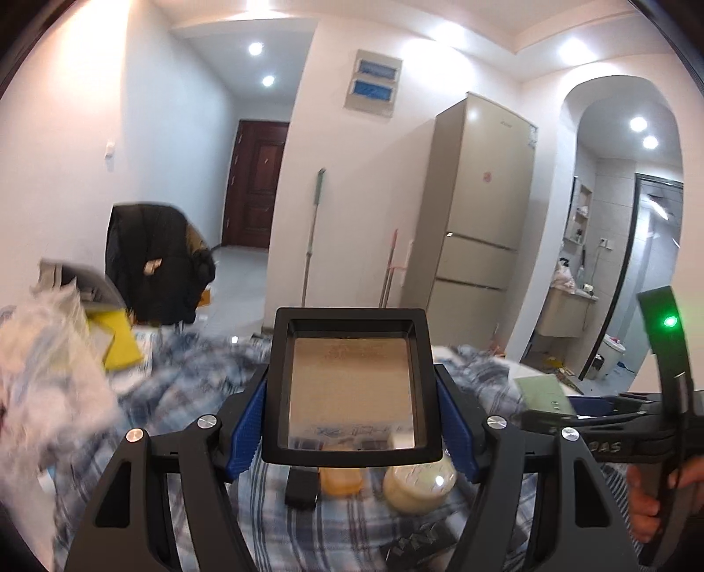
Operator: Using depth, how far is pixel (372, 401) from pixel (317, 154) in m? Leave out the unit.
Robot: 1.7
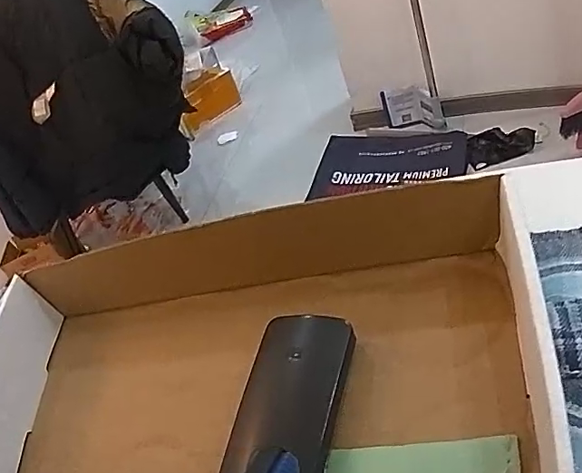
Operator: Using depth, how far is pixel (352, 234) from pixel (507, 167) in m? Leave out the unit.
Robot: 1.3
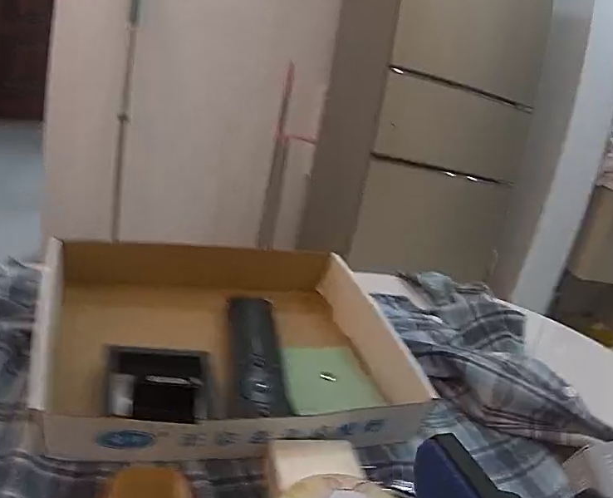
Operator: Using depth, how far is pixel (586, 414) from pixel (500, 51) in m? Leave out the unit.
Robot: 1.3
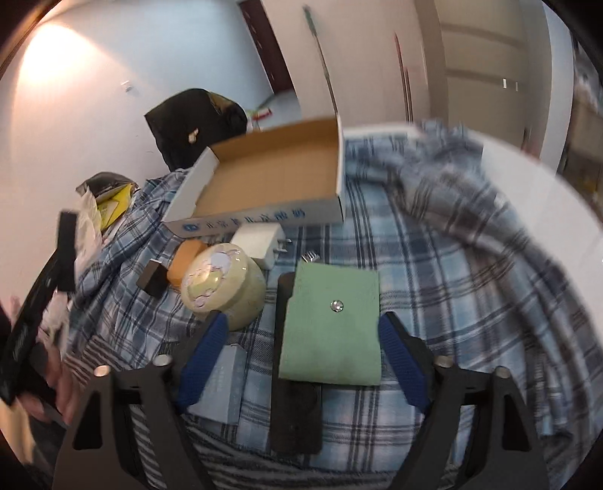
Operator: Using depth, how far is pixel (157, 315) from pixel (362, 93) in m? Leave out the unit.
Robot: 1.7
